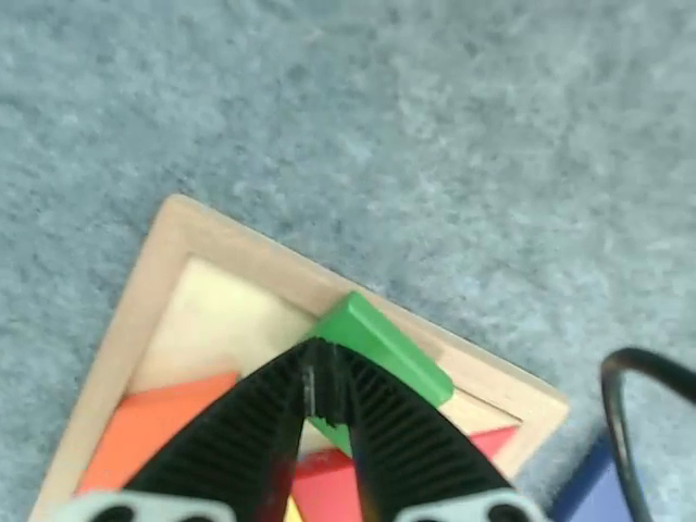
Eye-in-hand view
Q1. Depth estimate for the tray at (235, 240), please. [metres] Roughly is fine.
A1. Roughly 0.12 metres.

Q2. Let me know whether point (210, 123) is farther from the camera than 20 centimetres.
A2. No.

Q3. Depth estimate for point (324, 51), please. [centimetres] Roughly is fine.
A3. Roughly 11 centimetres.

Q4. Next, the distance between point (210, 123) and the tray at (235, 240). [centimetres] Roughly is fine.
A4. Roughly 3 centimetres.

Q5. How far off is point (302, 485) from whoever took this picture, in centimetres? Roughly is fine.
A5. Roughly 14 centimetres.

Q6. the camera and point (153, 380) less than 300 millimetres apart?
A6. Yes.

